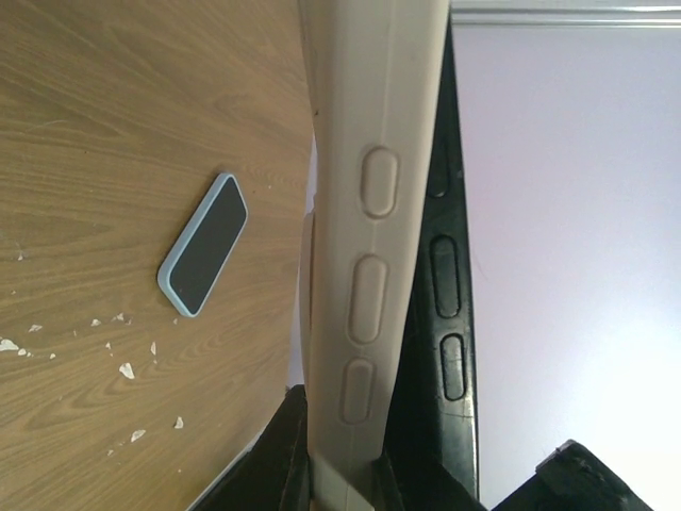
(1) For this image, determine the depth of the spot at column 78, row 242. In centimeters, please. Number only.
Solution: 29.0
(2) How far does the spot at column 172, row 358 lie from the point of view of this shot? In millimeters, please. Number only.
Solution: 418
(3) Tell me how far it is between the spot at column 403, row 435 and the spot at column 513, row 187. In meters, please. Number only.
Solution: 0.720
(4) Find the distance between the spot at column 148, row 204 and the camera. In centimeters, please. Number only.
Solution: 35.3
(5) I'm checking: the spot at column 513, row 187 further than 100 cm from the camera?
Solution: No.
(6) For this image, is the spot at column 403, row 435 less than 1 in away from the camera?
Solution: No.
